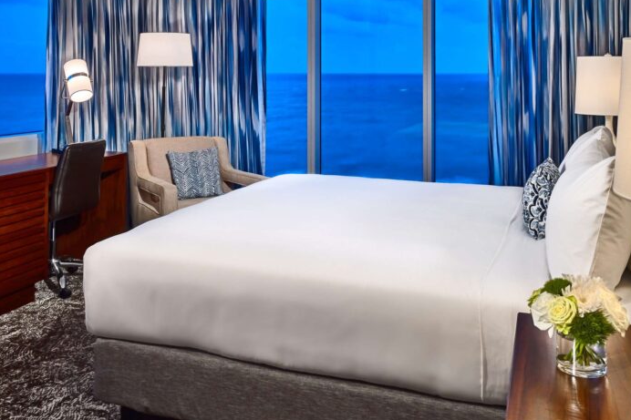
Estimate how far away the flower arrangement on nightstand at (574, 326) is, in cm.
152.3
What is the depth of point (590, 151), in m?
2.783
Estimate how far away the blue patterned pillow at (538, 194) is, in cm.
283.4
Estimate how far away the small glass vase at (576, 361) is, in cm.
153.9
